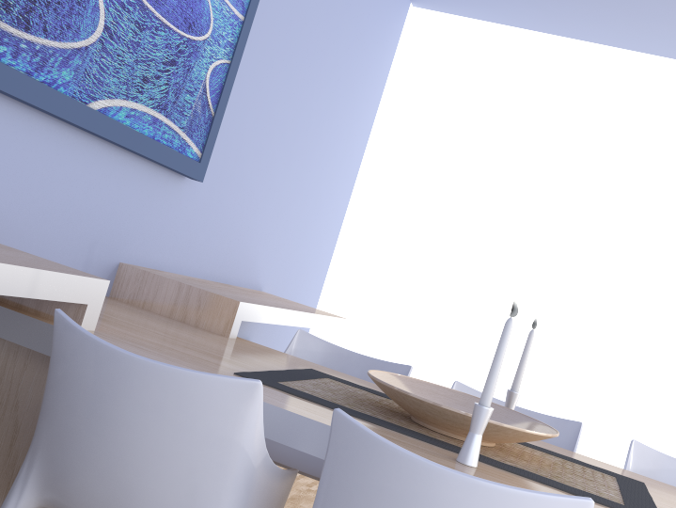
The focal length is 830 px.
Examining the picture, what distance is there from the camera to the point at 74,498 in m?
1.53

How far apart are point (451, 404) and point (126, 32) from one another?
1.39m

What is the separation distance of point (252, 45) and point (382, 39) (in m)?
1.56

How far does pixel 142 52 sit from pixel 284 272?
191 centimetres

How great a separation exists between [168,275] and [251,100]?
86cm

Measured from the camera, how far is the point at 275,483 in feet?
5.41

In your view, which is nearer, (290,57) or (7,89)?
(7,89)

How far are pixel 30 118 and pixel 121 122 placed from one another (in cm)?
32

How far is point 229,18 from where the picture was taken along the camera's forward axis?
292cm

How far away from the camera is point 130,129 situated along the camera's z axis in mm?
2543

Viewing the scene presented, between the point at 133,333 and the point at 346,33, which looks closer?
the point at 133,333

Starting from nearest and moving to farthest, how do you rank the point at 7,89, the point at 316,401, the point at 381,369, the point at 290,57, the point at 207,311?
the point at 316,401
the point at 7,89
the point at 207,311
the point at 381,369
the point at 290,57

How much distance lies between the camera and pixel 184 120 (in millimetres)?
2825

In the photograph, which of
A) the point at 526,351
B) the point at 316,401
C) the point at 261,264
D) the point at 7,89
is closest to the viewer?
the point at 316,401

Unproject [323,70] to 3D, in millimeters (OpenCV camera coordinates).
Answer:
(-67, -878, 4006)

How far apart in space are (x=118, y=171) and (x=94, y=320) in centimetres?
86

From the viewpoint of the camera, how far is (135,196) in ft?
9.19

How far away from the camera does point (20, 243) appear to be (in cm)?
233

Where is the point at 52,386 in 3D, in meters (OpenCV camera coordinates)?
(-0.53, 0.25, 1.56)

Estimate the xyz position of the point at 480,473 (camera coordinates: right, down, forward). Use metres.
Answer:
(0.28, 0.43, 1.62)

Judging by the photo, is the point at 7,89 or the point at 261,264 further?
the point at 261,264

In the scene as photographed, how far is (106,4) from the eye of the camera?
2288mm

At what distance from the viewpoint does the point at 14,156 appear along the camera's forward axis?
2.22 metres
